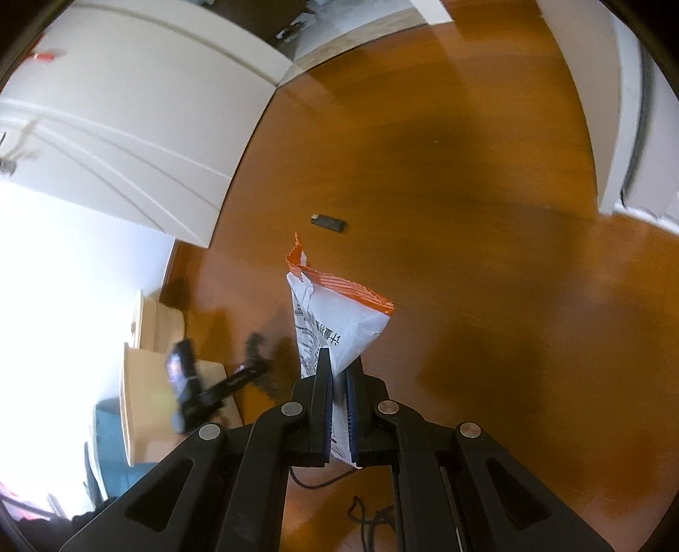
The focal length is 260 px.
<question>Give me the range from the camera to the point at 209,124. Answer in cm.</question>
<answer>Looks like 69.0 centimeters.</answer>
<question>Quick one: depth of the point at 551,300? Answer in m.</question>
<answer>It's about 0.140 meters away.</answer>
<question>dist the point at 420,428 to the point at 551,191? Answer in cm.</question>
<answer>I'd say 20.7 centimeters.</answer>
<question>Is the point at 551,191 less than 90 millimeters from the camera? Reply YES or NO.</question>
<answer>NO</answer>
